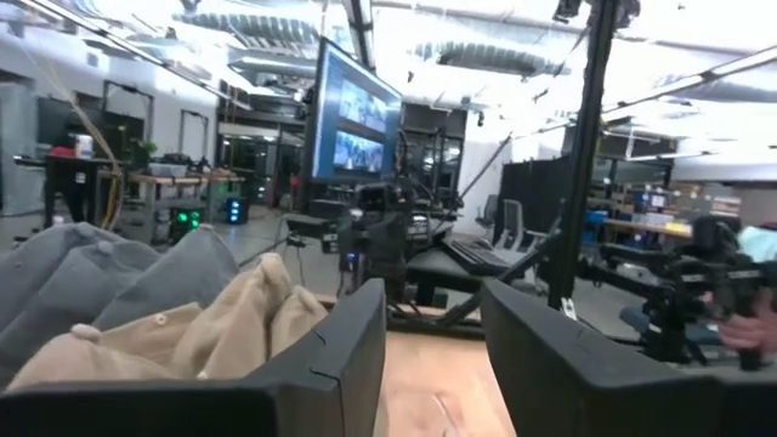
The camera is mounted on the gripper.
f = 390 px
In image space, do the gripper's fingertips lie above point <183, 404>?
Yes.
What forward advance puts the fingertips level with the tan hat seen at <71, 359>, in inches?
2.6 inches.
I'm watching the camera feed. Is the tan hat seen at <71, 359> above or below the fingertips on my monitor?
Below.
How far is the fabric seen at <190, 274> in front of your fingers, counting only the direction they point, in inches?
8.6 inches.
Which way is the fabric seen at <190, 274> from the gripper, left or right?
Left.
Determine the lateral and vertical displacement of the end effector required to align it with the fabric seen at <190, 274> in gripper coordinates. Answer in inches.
7.6 inches to the left, 4.3 inches down.
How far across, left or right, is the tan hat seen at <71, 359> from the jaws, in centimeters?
17.5 centimeters to the left.
